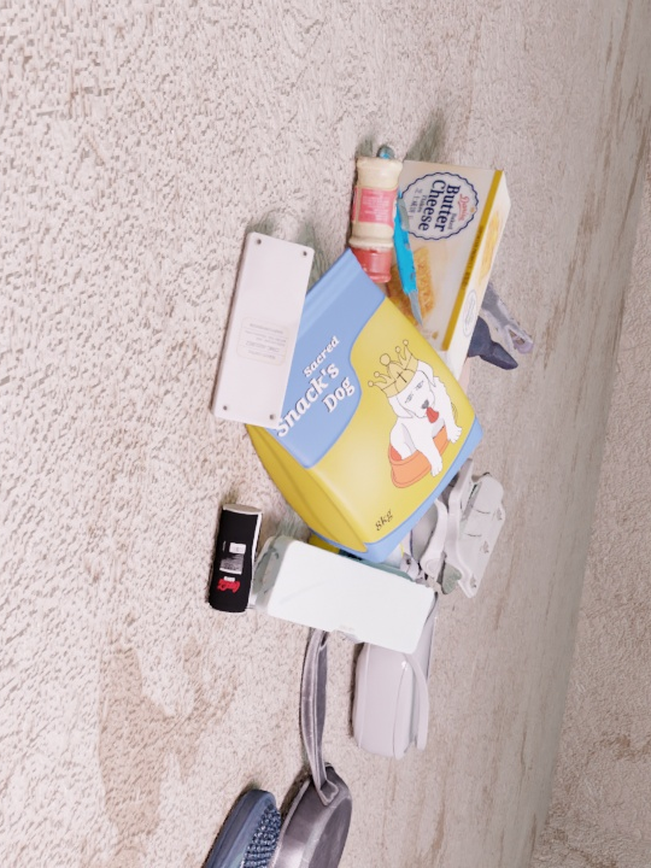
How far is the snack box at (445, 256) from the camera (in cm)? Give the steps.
Endpoints: (483, 168), (458, 378)
True span: about 20.1 cm
Span in the image = sqrt((483 - 458)^2 + (378 - 168)^2) = 211 px
Focal length: about 1110 px
Depth = focal length * true span / span in the image = 1110 * 20.1 / 211 = 105.7 cm
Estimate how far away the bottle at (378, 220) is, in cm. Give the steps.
Endpoints: (383, 157), (372, 281)
True span: about 10.9 cm
Span in the image = sqrt((383 - 372)^2 + (281 - 157)^2) = 124 px
Depth = focal length * true span / span in the image = 1110 * 10.9 / 124 = 97.6 cm
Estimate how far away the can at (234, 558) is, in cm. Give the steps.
Endpoints: (241, 505), (227, 612)
True span: about 8.3 cm
Span in the image = sqrt((241 - 227)^2 + (612 - 505)^2) = 108 px
Depth = focal length * true span / span in the image = 1110 * 8.3 / 108 = 85.3 cm
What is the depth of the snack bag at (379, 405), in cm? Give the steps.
Endpoints: (304, 298), (457, 472)
True span: about 18.7 cm
Span in the image = sqrt((457 - 304)^2 + (472 - 298)^2) = 232 px
Depth = focal length * true span / span in the image = 1110 * 18.7 / 232 = 89.5 cm
